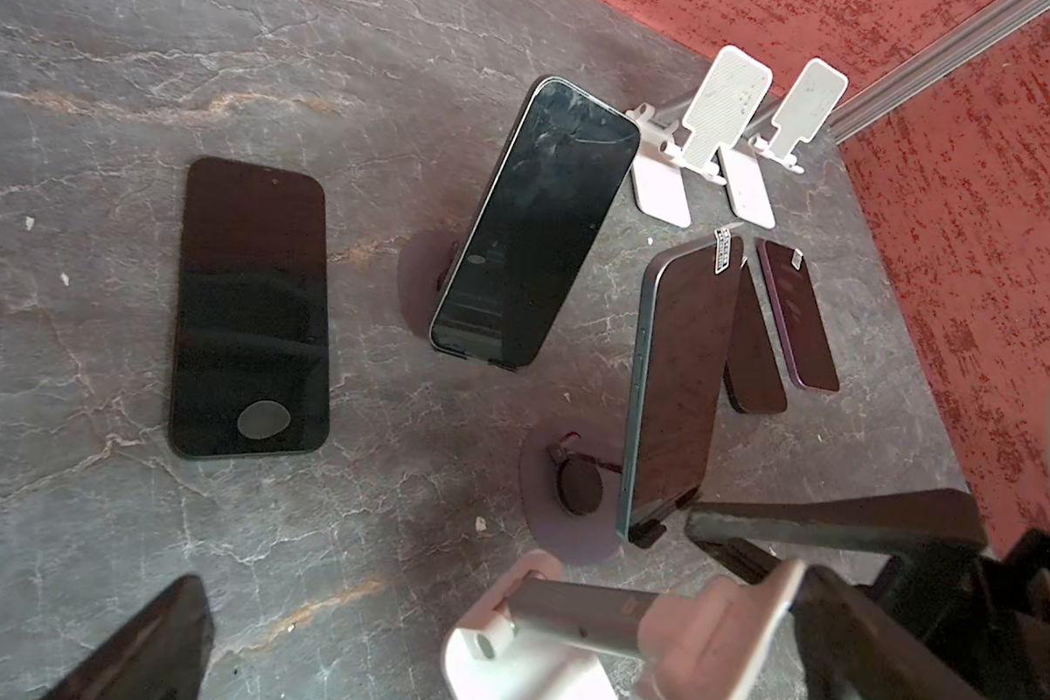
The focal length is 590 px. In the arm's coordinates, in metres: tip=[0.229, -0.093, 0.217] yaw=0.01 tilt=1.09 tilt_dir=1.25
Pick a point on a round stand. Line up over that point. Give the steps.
Round stand: at (431, 246)
Where the gripper would land: (230, 630)
Offset right in the picture: about 0.081 m
Offset up in the picture: about 0.203 m
Picture right, in the arm's axes = (cos(yaw), sin(yaw)) = (cos(0.01), sin(0.01)) = (1.000, 0.010)
Picture up, in the arm's axes = (-sin(yaw), cos(yaw)) = (-0.010, 1.000)
Move = offset right * picture right + offset up * picture up = 0.081 * (1.000, 0.010) + 0.203 * (-0.010, 1.000) = (0.079, 0.204) m
New position = tip + move = (0.229, -0.093) + (0.079, 0.204) = (0.308, 0.111) m
Distance to move = sqrt(0.079^2 + 0.204^2) = 0.219 m
Lined up before moving (within 0.02 m)? 0.219 >= 0.02, so no
